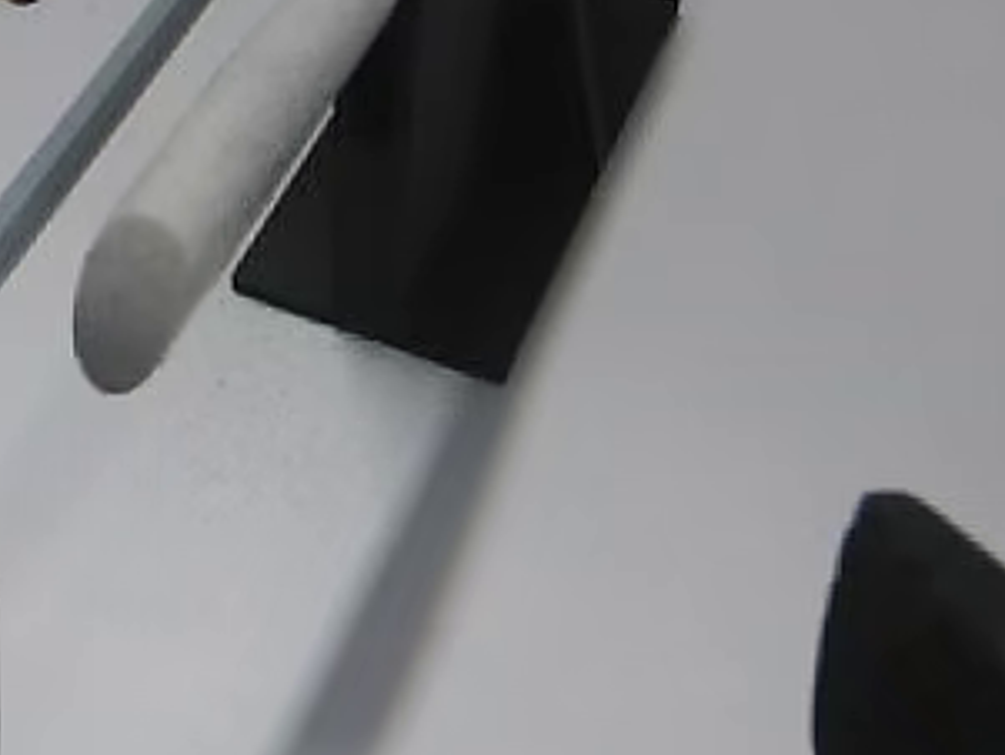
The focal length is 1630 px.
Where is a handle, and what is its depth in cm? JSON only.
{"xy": [171, 238], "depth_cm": 26.3}
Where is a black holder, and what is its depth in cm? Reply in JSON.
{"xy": [422, 222], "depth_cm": 40.5}
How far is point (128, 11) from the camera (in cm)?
48.9
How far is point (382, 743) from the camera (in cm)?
36.1
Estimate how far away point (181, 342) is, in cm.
42.4
